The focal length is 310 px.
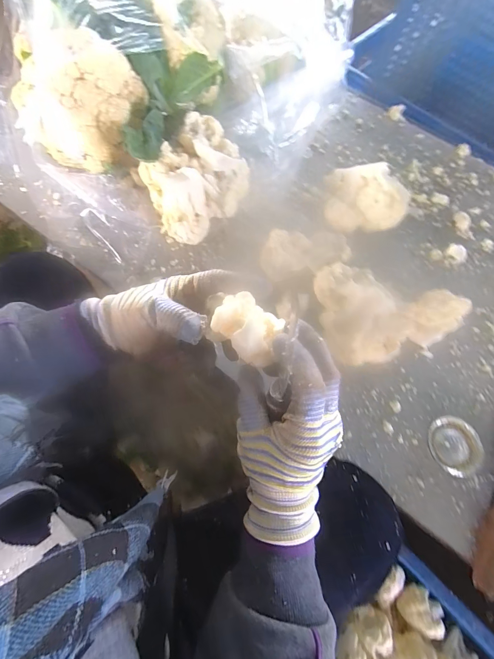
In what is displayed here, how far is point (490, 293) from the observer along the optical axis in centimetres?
46.0

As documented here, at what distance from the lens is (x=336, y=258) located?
0.419 metres

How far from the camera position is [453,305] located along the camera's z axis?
14.73 inches

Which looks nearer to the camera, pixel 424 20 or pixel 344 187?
pixel 344 187

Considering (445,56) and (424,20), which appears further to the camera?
(445,56)

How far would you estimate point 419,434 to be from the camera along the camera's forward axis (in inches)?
14.97

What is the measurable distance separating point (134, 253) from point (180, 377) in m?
0.285

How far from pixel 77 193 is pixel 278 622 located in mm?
531

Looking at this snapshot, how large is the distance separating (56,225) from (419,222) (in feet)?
1.829

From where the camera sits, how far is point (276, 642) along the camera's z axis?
0.192 meters

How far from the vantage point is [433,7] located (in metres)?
0.639

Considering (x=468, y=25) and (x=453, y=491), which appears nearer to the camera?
(x=453, y=491)

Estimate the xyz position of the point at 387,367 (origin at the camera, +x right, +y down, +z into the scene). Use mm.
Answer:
(183, 49, 405)

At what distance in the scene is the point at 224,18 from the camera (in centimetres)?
40.8

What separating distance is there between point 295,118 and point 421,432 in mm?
424

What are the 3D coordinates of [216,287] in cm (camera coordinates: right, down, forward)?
(-2.7, -3.6, 27.1)

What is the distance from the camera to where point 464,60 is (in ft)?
2.424

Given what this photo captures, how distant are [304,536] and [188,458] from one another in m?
0.410

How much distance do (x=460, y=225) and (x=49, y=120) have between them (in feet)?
1.984

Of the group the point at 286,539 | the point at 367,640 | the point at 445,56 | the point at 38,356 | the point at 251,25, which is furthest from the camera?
the point at 445,56

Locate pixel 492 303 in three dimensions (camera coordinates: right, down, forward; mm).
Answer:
(358, -37, 454)

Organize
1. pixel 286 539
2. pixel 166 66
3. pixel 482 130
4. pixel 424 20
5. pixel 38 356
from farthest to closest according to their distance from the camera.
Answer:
pixel 482 130, pixel 424 20, pixel 166 66, pixel 38 356, pixel 286 539

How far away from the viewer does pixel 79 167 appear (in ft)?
1.466
